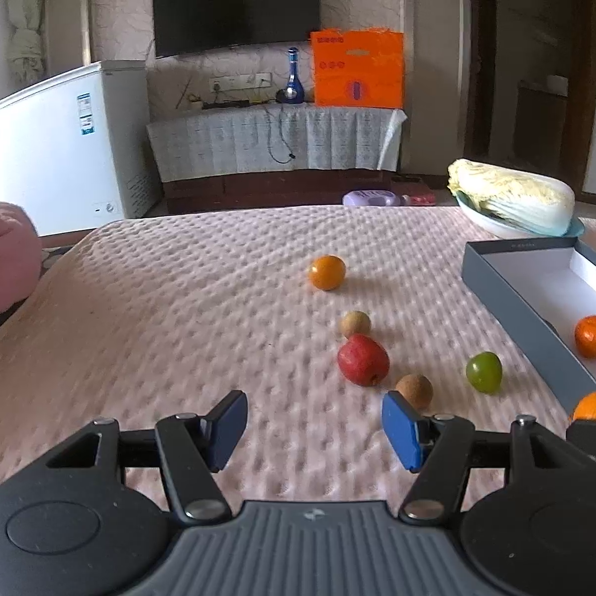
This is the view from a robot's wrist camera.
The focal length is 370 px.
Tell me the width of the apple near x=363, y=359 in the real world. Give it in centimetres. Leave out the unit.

3.6

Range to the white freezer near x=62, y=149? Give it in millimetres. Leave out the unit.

1318

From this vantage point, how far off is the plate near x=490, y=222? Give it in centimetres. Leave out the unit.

42.5

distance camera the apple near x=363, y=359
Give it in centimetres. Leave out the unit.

24.5

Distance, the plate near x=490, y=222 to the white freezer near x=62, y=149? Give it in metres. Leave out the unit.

1.788

